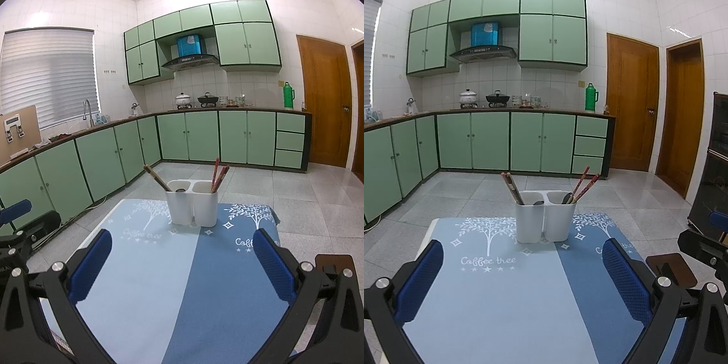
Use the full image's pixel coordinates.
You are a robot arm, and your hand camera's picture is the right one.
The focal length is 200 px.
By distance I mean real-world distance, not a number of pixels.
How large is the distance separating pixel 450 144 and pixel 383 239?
1475mm

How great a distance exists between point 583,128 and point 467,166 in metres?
1.46

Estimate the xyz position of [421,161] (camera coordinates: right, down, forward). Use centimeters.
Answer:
(-134.6, -23.4, 183.9)

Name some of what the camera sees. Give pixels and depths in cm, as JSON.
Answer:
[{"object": "blue tablecloth", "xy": [497, 313], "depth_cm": 30.4}]

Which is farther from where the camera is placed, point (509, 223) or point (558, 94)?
point (558, 94)

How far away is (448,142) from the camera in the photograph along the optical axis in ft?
7.17

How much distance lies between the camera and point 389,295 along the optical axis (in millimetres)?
51

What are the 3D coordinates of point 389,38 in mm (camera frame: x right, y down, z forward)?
(-1807, -1772, 1322)

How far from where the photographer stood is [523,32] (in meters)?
1.78

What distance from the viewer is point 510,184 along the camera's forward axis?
1.324 feet

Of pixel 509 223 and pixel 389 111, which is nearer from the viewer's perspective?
pixel 509 223

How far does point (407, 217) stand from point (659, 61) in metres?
3.75

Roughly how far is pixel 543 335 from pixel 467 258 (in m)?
0.26

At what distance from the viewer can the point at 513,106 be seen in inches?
87.53

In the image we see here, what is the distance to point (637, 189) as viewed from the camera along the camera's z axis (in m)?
2.23

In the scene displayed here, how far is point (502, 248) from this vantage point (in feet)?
1.57

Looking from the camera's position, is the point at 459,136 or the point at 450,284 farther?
the point at 459,136

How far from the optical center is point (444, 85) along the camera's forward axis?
2.37 meters
